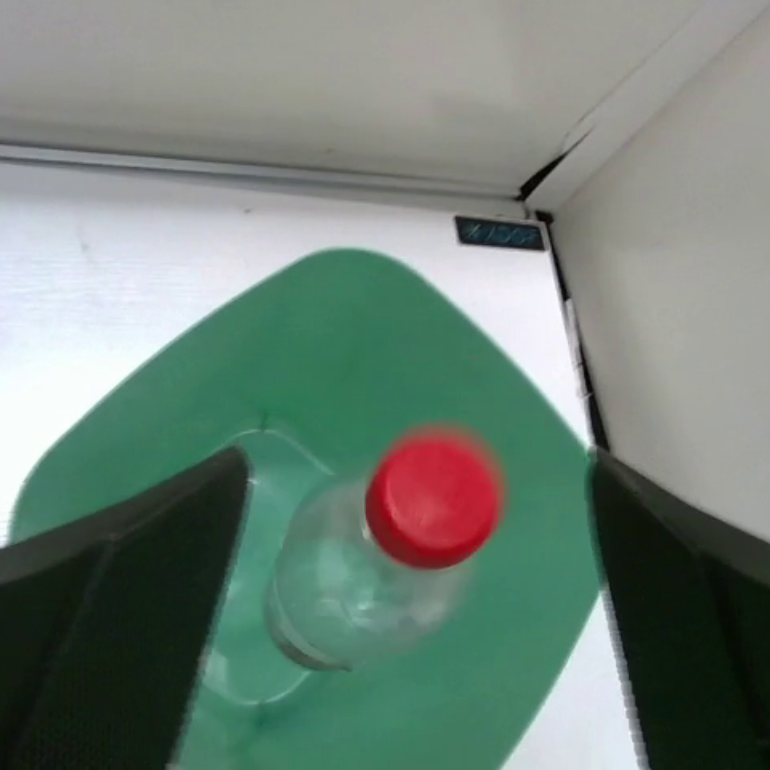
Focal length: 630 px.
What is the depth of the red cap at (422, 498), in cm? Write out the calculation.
Actual size ≈ 3.5 cm
Edge pixels: (366, 498), (502, 498)
Size in pixels = 502 - 366 = 136 px
Depth = focal length · actual size / size in pixels = 630 · 3.5 / 136 = 16.2 cm
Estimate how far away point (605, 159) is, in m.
0.664
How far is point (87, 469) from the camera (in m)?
0.227
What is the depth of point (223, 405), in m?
0.333
